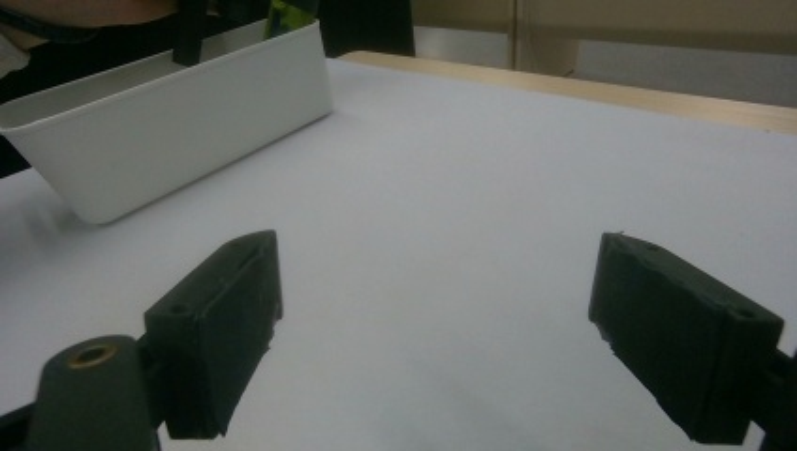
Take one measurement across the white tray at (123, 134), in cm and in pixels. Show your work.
Actual size ~ 25.8 cm
Opposite edges: (36, 169), (328, 75)
Size in pixels = sqrt((328 - 36)**2 + (169 - 75)**2) = 307 px
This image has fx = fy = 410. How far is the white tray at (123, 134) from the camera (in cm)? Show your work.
Depth = focal length * actual size / size in pixels = 410 * 25.8 / 307 = 34.5 cm
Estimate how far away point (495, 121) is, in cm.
39.0
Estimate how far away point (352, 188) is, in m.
0.336
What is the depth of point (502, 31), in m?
1.735
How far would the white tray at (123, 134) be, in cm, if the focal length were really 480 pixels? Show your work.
Depth = focal length * actual size / size in pixels = 480 * 25.8 / 307 = 40.3 cm
